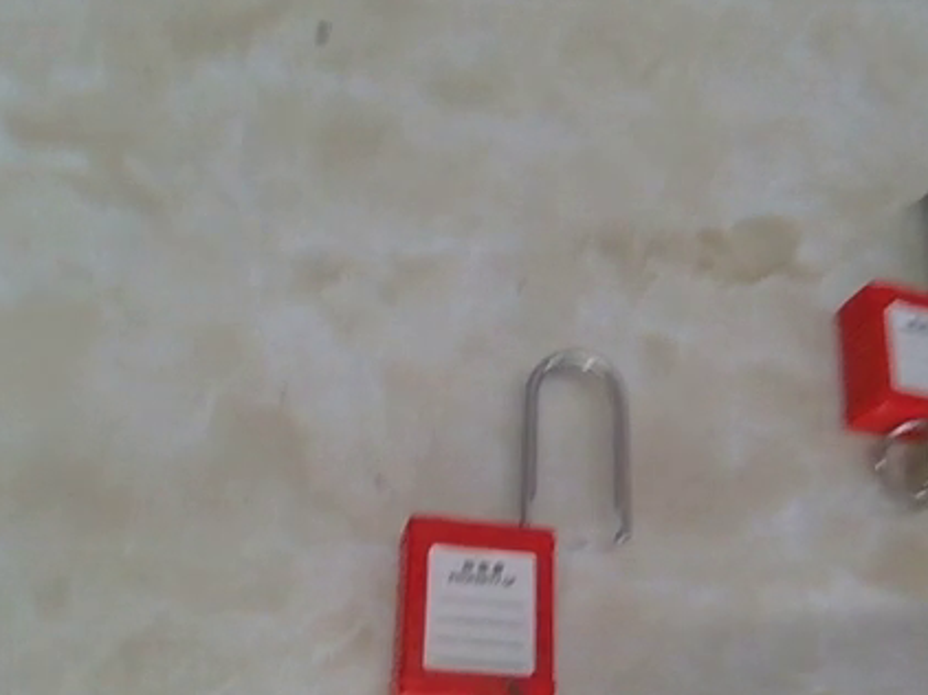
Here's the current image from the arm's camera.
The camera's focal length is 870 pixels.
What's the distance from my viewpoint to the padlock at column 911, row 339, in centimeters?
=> 27.0
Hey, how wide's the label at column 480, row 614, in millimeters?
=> 27
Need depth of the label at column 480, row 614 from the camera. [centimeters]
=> 21.2
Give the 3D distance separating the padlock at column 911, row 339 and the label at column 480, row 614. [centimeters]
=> 16.6
